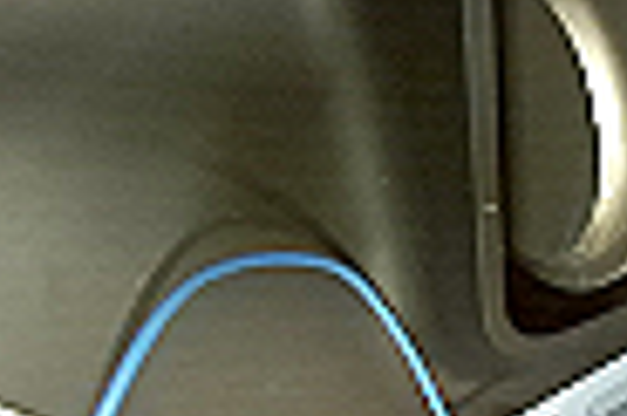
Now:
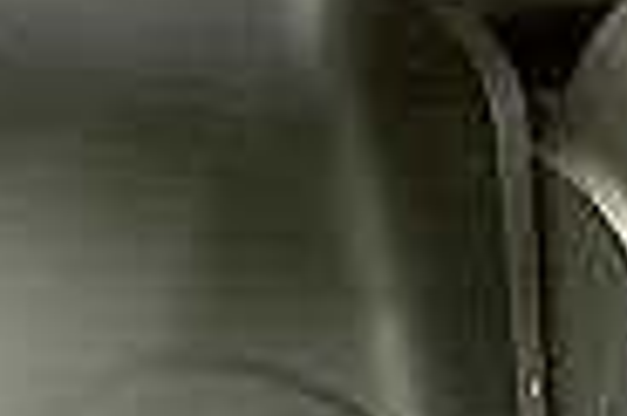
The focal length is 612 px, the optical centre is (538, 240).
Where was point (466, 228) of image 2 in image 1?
[430, 36]
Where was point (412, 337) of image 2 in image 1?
[378, 156]
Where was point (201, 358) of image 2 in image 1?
[175, 136]
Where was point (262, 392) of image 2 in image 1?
[233, 182]
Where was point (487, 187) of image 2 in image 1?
out of view
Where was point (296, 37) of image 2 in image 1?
out of view
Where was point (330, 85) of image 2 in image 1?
out of view
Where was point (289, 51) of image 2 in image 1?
out of view
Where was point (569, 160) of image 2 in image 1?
out of view
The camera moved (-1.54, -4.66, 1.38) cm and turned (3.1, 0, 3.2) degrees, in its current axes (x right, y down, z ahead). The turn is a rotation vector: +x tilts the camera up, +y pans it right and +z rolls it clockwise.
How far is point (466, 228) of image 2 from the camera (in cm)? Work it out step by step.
In image 1: (430, 36)
Lens distortion: small
With the camera's turn undone = (430, 36) rotated by (-3.1, 0, -3.2) degrees = (422, 78)
Shift in y = 78 − 228 = -150 px
Pixels from centre = 78 − 240 = -162 px
Depth = (focal length × move down − pixels from centre × move ahead) ÷ shift = (612 × (-4.66) − (-162) × 1.38) ÷ (-150) = (-2851.92 − (-223.56)) ÷ (-150) = -2628.36 ÷ (-150) = 17.5 cm
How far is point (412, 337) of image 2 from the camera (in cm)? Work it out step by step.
In image 1: (378, 156)
Lens distortion: small
With the camera's turn undone = (378, 156) rotated by (-3.1, 0, -3.2) degrees = (375, 198)
Shift in y = 198 − 337 = -139 px
Pixels from centre = 198 − 240 = -42 px
Depth = (focal length × move down − pixels from centre × move ahead) ÷ shift = (612 × (-4.66) − (-42) × 1.38) ÷ (-139) = (-2851.92 − (-57.96)) ÷ (-139) = -2793.96 ÷ (-139) = 20.1 cm
